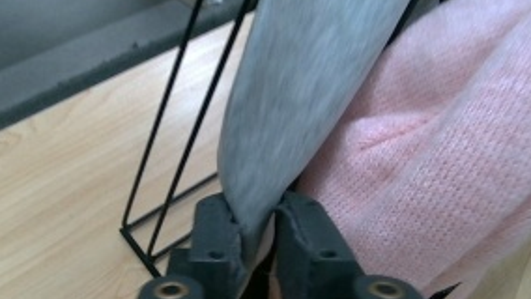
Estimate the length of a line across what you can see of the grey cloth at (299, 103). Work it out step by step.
Actual size ≈ 2.5 cm
Endpoints: (240, 68), (333, 123)
Size in pixels = √((333 − 240)² + (123 − 68)²) = 108 px
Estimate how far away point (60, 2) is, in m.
1.58
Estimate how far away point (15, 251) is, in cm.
26.3
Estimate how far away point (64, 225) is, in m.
0.27
